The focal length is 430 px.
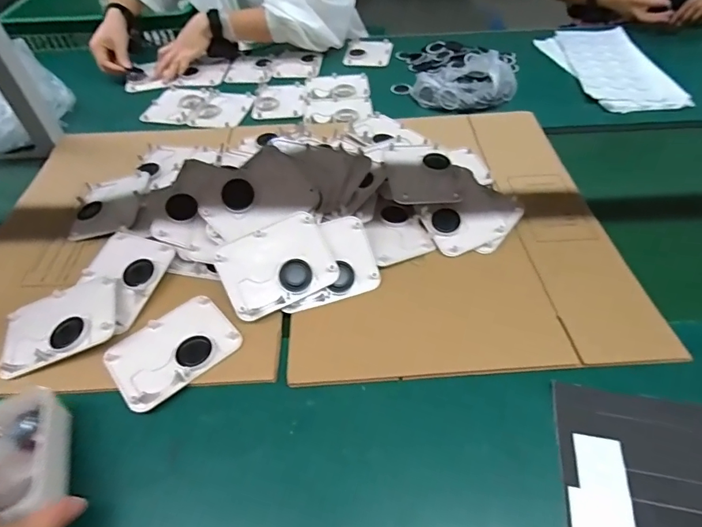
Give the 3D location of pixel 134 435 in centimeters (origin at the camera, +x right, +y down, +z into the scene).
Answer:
(-20.9, 16.5, 41.7)

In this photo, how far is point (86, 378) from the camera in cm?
44.6

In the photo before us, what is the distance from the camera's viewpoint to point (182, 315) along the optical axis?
50.6 centimetres

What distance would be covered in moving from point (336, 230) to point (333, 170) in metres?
0.102

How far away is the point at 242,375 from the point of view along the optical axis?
45.2cm

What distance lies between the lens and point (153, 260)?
1.765 ft

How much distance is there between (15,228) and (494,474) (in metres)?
0.660

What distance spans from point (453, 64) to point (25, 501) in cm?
91.4

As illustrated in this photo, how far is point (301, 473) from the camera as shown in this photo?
0.393 m

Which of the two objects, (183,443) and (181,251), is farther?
(181,251)

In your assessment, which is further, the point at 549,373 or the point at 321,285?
the point at 321,285

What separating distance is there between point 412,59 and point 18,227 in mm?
782

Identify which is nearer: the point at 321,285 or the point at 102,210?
the point at 321,285

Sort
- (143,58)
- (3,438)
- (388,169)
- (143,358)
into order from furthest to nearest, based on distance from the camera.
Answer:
1. (143,58)
2. (388,169)
3. (143,358)
4. (3,438)

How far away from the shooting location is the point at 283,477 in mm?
391

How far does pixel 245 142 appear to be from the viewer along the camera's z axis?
0.737m

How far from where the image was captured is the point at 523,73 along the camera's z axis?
89.3 centimetres

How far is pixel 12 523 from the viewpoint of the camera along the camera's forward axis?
1.005ft

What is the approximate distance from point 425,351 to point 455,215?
0.652 ft

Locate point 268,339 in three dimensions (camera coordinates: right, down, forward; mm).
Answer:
(-91, 85, 483)

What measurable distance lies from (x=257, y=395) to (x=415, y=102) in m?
0.622

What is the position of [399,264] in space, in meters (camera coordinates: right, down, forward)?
(0.061, 0.002, 0.547)

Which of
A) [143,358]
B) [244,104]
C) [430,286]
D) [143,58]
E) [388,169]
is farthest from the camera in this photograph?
[143,58]
